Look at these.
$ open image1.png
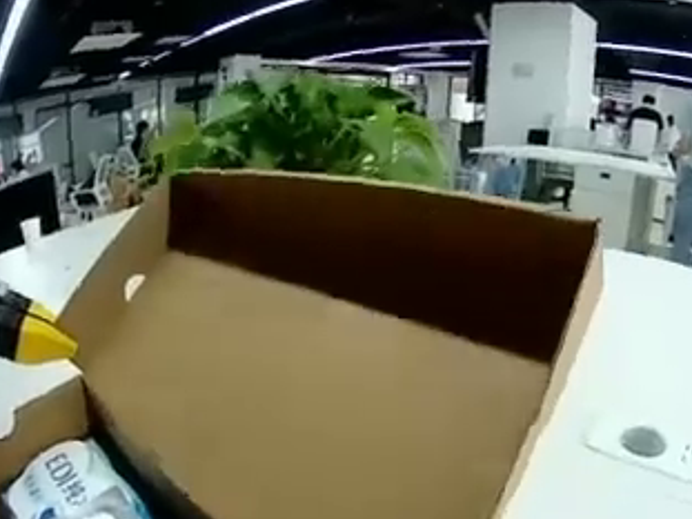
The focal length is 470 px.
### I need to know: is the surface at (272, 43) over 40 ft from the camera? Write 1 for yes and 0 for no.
0

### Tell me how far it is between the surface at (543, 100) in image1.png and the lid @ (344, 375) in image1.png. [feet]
17.3 ft.

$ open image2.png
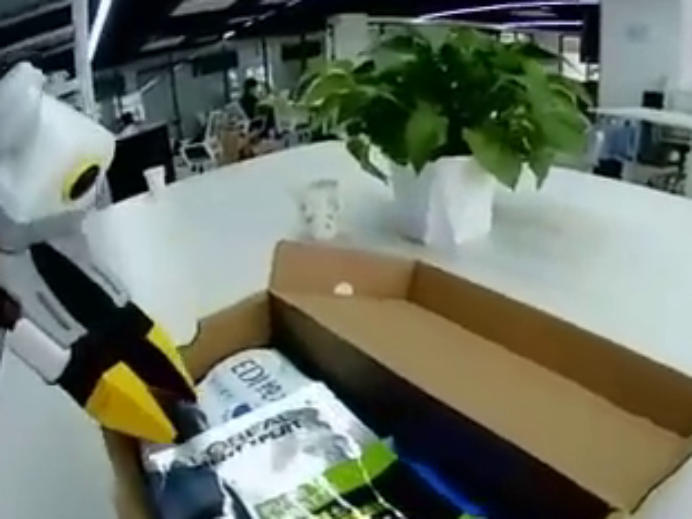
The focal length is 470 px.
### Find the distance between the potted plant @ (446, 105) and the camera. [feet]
1.8 ft.

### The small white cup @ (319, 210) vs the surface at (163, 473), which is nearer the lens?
The surface at (163, 473).

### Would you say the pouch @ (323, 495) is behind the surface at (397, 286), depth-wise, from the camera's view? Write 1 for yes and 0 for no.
0

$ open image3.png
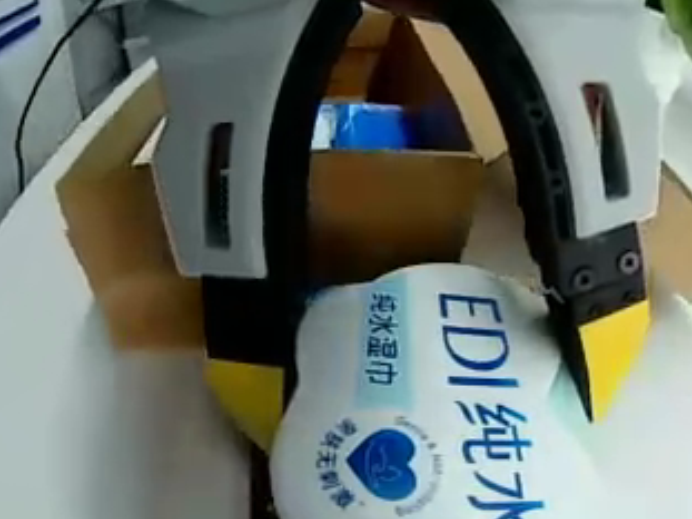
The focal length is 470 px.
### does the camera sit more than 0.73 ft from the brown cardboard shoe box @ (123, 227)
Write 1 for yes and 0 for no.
0

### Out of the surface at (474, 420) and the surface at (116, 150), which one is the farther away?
The surface at (116, 150).

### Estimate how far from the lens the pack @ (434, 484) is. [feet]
0.3 ft.

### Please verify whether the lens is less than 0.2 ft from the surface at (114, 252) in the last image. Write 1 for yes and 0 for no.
0

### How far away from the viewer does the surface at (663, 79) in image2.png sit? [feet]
12.8 ft.

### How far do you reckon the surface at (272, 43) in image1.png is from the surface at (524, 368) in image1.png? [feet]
22.8 ft.

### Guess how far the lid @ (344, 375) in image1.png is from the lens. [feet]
0.7 ft.

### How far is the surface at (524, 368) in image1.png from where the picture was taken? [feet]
0.6 ft.

